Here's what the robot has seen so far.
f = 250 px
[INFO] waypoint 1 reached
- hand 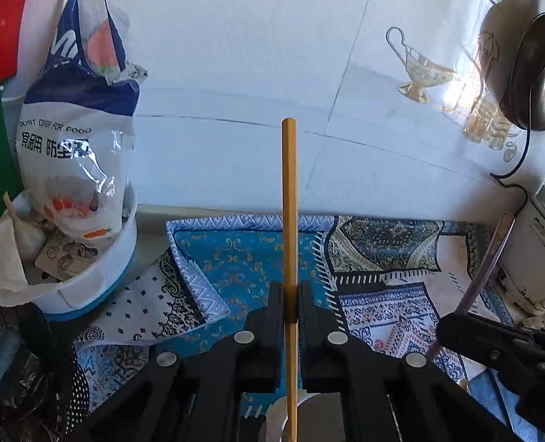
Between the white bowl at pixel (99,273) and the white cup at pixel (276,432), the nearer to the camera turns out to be the white cup.
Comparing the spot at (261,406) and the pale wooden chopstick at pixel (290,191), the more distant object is the spot at (261,406).
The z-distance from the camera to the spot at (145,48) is 193 millimeters.
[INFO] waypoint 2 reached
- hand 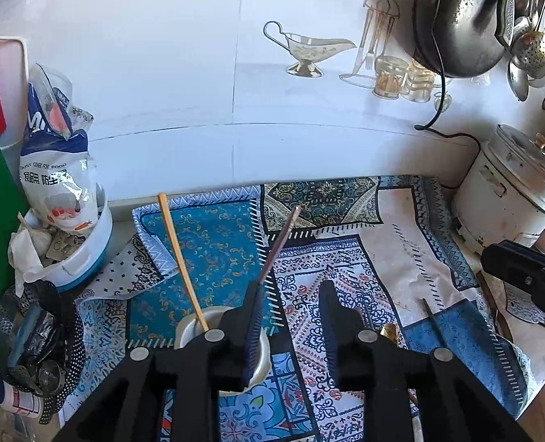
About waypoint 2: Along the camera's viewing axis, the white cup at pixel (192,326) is 230 millimeters out.
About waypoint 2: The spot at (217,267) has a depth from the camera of 387 millimeters.
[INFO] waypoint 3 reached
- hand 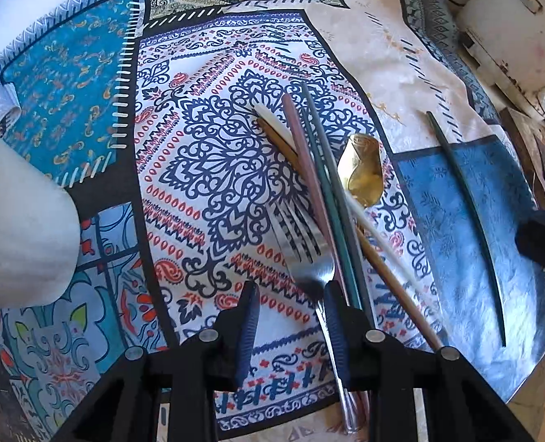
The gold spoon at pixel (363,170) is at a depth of 150 millimeters.
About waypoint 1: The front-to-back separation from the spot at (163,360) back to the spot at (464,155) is 248 millimeters.
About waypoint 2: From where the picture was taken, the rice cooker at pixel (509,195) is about 328 millimeters away.
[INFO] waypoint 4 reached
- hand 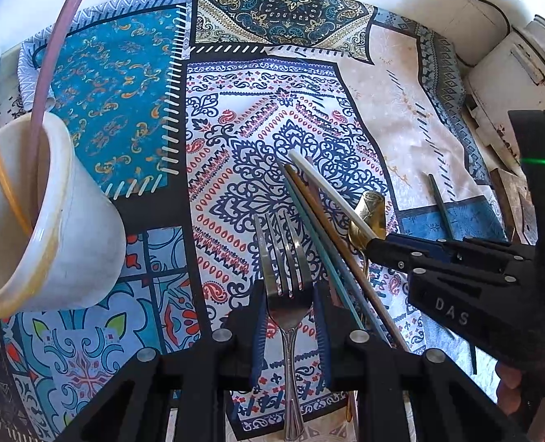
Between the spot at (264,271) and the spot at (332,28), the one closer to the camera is the spot at (264,271).
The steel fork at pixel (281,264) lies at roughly 121 millimeters from the camera.
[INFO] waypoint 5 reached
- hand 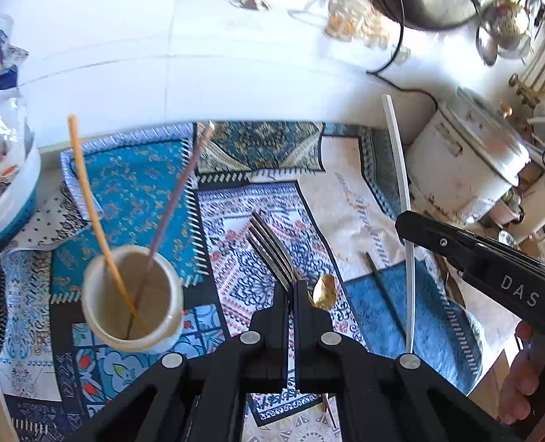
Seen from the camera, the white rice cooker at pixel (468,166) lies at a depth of 367 millimeters.
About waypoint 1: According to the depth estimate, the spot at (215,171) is 305 millimeters from the camera.
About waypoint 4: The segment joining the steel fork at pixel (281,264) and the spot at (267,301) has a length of 19 millimeters.
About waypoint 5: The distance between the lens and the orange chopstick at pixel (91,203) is 169 millimeters.
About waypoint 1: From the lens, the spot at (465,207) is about 397 millimeters away.
